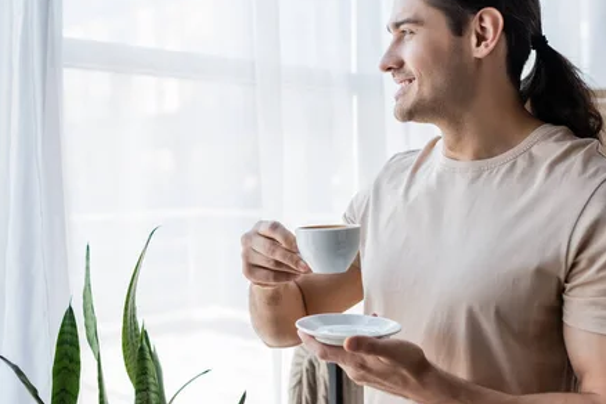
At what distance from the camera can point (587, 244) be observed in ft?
3.60

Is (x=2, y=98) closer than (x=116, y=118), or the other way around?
(x=2, y=98)

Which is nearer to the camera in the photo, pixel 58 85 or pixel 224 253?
pixel 58 85

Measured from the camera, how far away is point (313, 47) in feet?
7.50

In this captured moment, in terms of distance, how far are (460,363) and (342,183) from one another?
1.28 meters

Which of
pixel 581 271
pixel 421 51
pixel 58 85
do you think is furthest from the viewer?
pixel 58 85

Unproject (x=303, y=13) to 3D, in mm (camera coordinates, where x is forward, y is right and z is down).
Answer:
(2252, 2, -564)

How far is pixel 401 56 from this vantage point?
4.37 feet

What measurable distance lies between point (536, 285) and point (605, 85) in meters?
2.27

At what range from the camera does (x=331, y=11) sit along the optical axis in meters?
2.33

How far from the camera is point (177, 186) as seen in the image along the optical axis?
6.33 feet

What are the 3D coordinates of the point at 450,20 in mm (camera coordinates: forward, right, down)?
(1305, 257, -317)

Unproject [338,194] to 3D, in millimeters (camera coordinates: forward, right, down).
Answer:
(2421, 113, -24)

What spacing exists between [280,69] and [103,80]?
0.53 meters

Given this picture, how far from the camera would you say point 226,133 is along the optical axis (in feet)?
6.64

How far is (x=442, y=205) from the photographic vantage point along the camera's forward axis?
1.31 meters

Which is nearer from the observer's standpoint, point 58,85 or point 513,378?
point 513,378

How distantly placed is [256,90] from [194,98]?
20 centimetres

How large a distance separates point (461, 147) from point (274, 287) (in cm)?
42

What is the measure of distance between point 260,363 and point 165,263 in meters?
0.45

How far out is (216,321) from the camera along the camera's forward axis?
2035 millimetres

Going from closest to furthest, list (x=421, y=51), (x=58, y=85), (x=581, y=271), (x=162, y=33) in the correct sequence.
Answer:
(x=581, y=271) < (x=421, y=51) < (x=58, y=85) < (x=162, y=33)

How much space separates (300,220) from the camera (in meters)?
2.28
